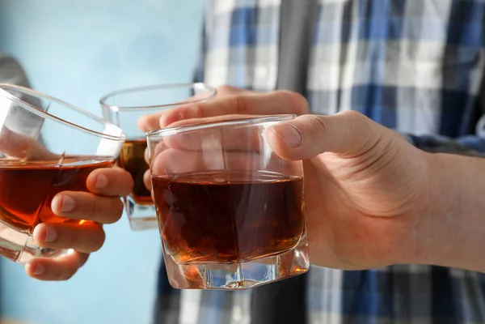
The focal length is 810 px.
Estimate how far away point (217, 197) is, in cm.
41.1
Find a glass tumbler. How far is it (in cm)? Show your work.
Location: (228, 204)
Endpoints: (191, 120), (260, 283)
Apparent size = √((260 − 191)² + (283 − 120)²) = 177 px
True size ≈ 9.2 cm
Depth = focal length × true size / apparent size = 810 × 9.2 / 177 = 42.1 cm
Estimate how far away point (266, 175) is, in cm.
41.7
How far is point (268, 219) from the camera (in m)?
0.417
